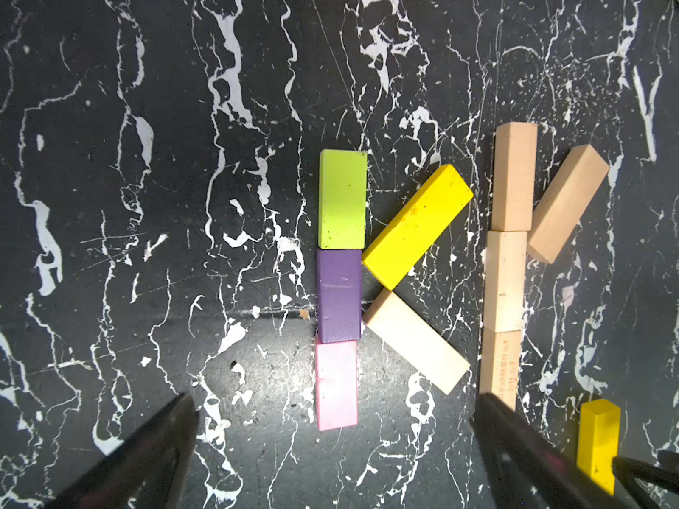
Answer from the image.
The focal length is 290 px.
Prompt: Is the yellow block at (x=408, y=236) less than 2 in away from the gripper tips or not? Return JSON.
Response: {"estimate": false}

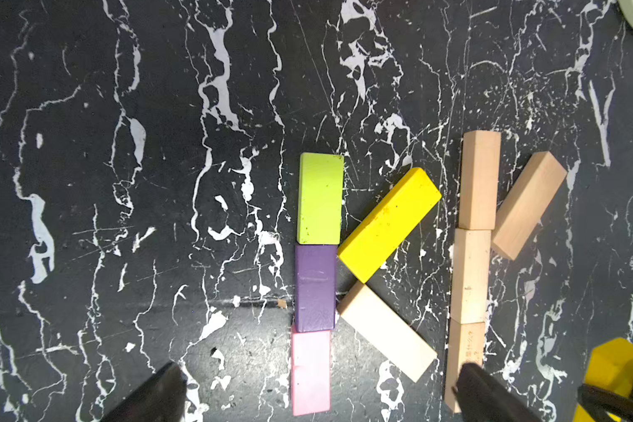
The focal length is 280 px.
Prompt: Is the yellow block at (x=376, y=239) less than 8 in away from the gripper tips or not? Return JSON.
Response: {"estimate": true}

